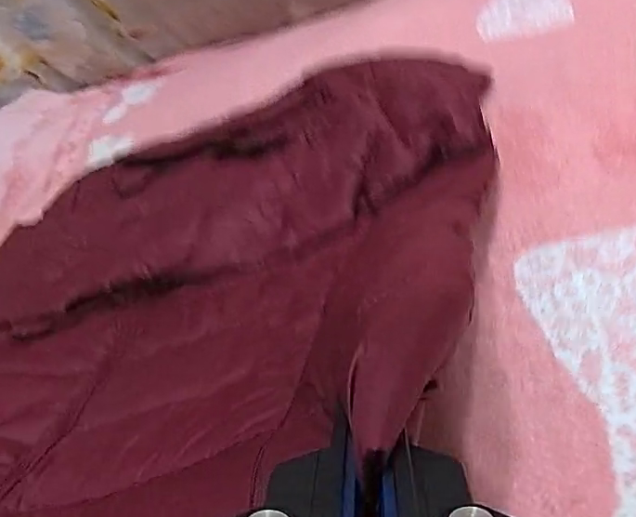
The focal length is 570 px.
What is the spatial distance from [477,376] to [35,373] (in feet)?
0.89

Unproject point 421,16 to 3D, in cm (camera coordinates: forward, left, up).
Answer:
(63.5, -11.9, 28.9)

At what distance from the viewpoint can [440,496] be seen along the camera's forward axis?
8.8 cm

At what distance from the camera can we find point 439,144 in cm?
37.0

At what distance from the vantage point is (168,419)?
0.28 meters

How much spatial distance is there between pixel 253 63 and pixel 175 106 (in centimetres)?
12.3

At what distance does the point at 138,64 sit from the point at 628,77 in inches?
30.17

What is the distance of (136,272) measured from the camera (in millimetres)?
370

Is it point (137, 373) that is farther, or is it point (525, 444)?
point (137, 373)

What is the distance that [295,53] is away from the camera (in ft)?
2.31

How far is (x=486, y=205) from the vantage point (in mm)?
359

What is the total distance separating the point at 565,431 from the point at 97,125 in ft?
2.64

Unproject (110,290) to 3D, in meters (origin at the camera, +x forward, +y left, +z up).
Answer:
(0.371, 0.140, -0.021)

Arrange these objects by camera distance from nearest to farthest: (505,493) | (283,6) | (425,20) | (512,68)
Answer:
(505,493)
(512,68)
(425,20)
(283,6)

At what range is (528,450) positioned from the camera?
0.739ft

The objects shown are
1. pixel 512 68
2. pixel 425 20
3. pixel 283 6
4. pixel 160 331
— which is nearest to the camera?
pixel 160 331

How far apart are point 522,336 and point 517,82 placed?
0.28 metres

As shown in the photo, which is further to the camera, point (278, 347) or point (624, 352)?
point (278, 347)

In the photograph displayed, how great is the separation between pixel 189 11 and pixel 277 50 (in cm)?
18.3

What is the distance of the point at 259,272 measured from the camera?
0.34 m

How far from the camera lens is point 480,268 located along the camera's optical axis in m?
0.32

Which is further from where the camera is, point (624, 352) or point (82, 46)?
point (82, 46)

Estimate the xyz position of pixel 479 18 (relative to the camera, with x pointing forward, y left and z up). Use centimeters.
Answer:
(58.1, -17.5, 26.8)
